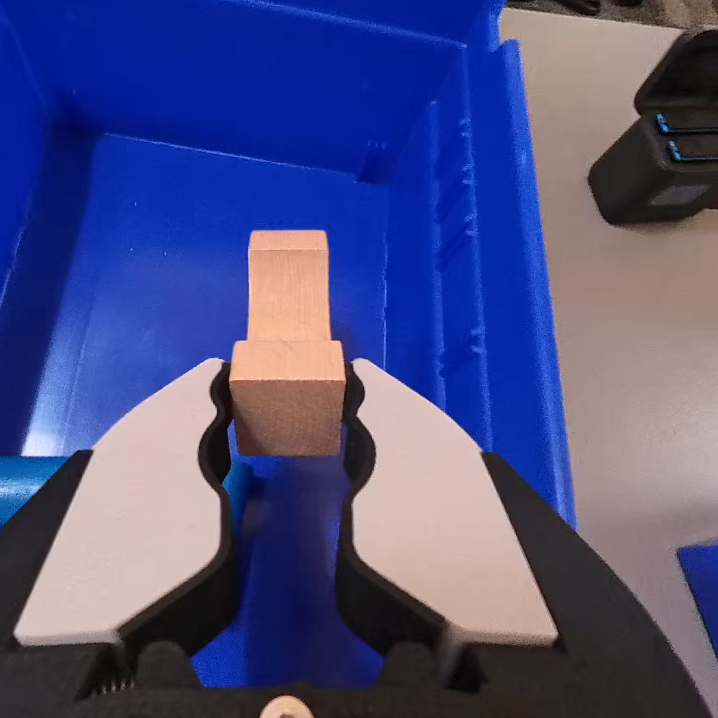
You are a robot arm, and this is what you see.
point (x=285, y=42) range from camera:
217 millimeters.
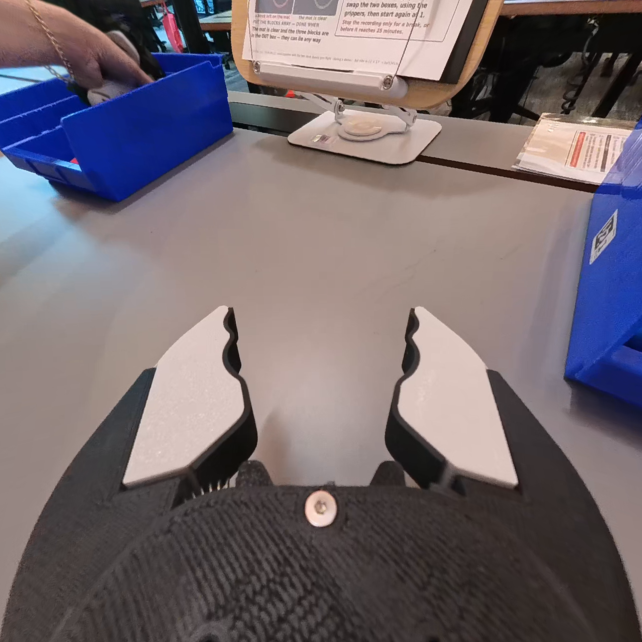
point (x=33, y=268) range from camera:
310 millimeters.
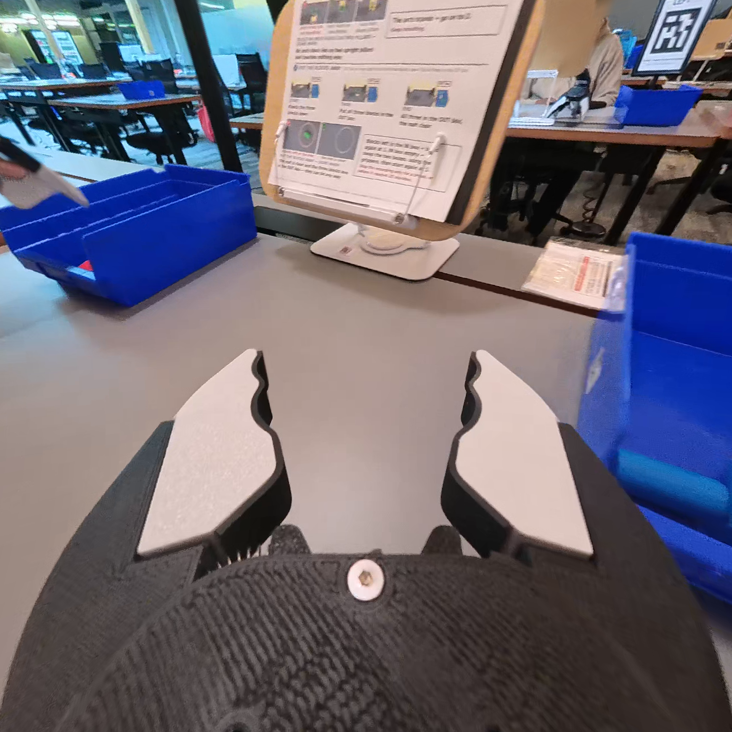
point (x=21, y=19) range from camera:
4337 millimeters.
